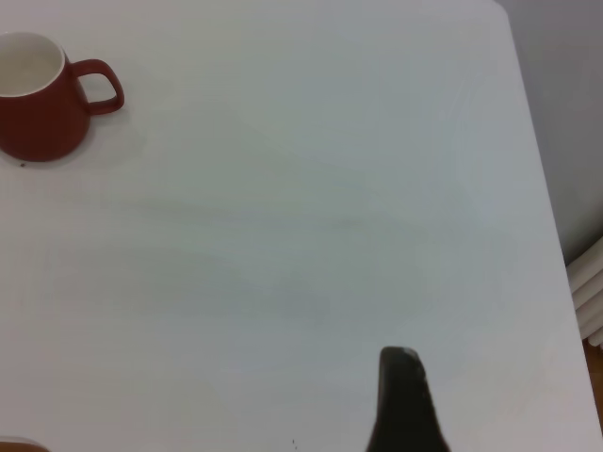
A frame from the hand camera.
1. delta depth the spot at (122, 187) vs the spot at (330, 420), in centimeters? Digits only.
8.9
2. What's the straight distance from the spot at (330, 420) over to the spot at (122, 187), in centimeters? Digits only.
28.1
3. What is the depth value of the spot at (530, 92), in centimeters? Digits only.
83.4
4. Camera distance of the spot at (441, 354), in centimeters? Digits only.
48.5
